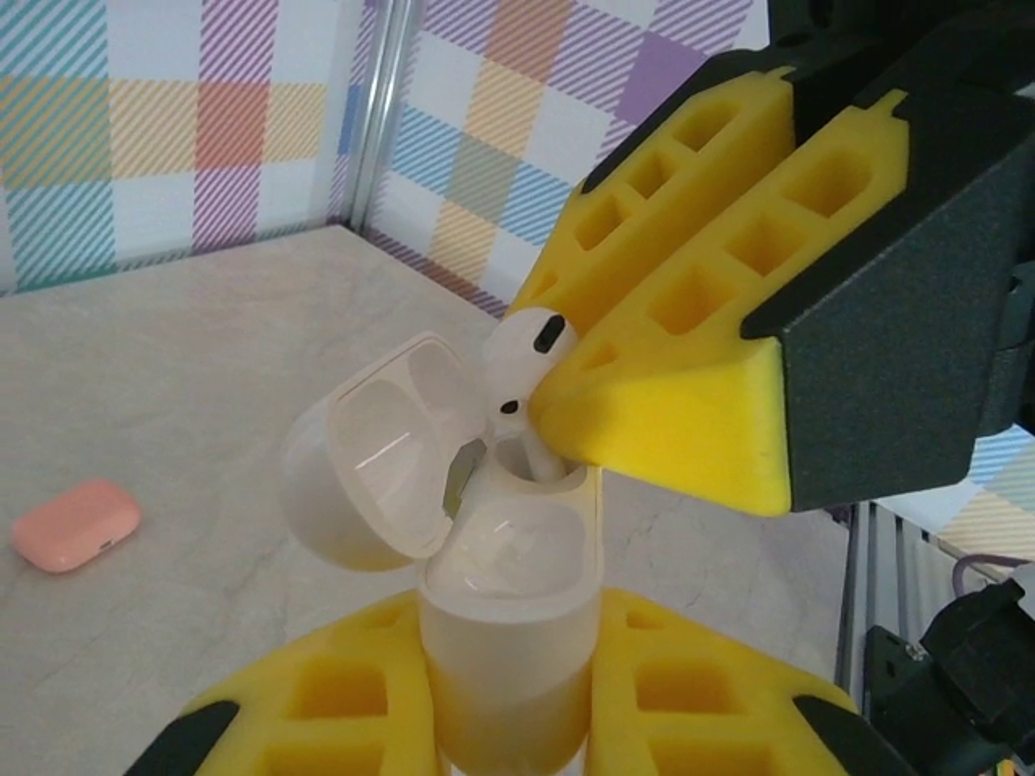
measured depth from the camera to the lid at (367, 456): 7.5 cm.
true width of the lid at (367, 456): 2.1 cm.
